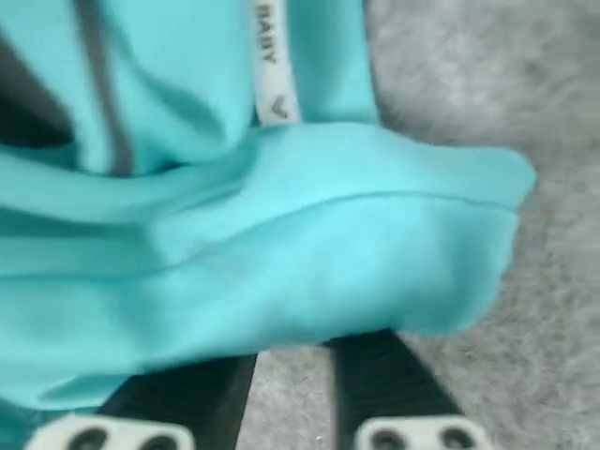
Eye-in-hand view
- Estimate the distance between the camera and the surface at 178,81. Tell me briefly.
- Roughly 9.4 centimetres.
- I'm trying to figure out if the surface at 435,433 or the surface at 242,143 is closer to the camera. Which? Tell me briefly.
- The surface at 435,433, by the look of it.
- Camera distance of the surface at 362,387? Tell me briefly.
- The camera is 8.8 centimetres from the surface at 362,387.
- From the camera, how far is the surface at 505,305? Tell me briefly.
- The depth is 12.5 centimetres.
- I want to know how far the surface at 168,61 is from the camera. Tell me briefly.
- About 9.2 centimetres.
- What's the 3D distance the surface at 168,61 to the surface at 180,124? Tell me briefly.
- Around 1.3 centimetres.
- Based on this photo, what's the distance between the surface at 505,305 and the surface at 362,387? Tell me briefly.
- Roughly 6.1 centimetres.
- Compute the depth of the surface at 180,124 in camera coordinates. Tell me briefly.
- The depth is 9.7 centimetres.
